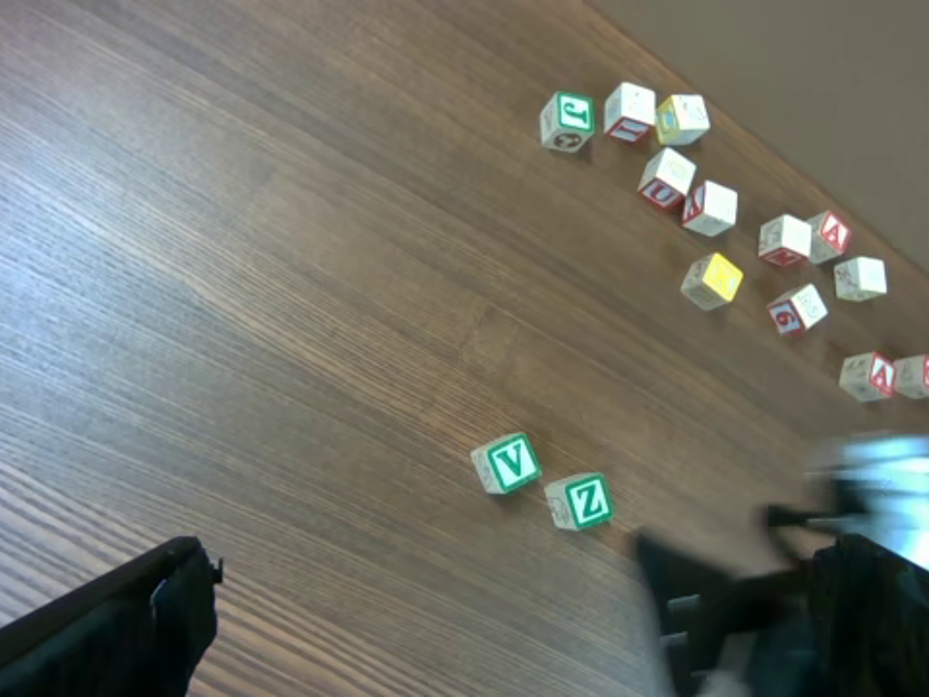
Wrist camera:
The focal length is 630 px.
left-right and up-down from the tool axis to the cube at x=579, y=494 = Right: 37 millimeters; down: 189 millimeters
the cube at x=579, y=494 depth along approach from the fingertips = 252 millimeters
